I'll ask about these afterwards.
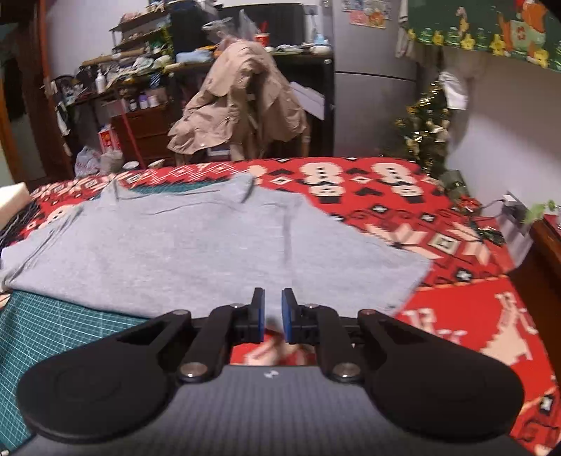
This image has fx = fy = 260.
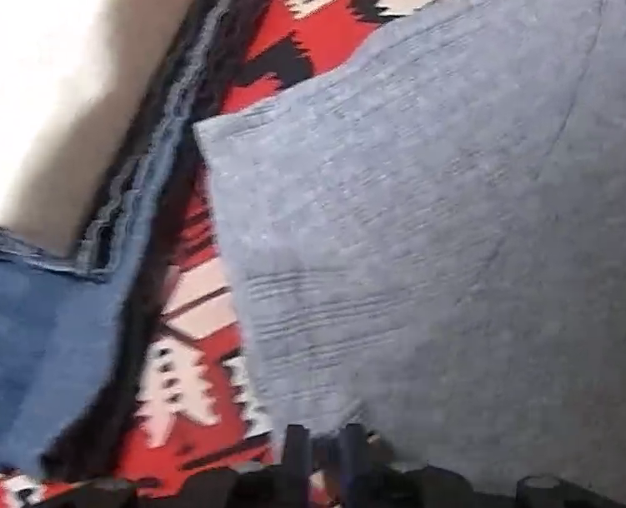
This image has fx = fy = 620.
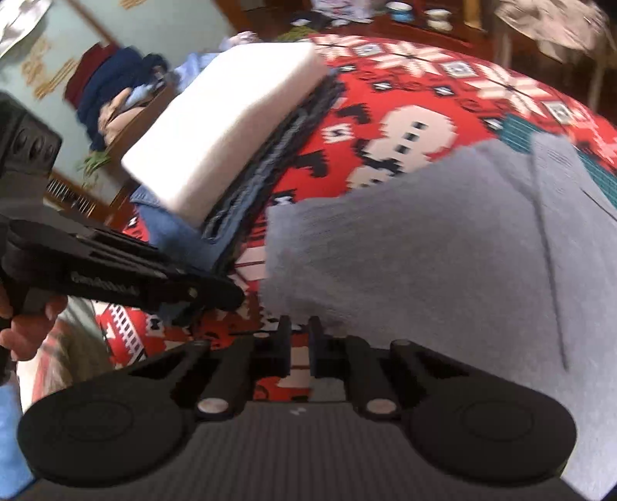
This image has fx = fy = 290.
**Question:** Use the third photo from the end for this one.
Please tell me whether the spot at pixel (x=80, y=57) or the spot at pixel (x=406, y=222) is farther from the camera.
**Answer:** My answer is the spot at pixel (x=80, y=57).

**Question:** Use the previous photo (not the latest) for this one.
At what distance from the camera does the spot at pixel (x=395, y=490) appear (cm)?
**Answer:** Somewhere near 9.8 cm.

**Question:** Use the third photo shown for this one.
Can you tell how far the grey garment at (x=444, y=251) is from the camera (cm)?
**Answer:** Somewhere near 18.0 cm.

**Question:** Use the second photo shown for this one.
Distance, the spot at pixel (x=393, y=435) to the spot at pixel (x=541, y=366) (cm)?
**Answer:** About 4.6 cm apart.

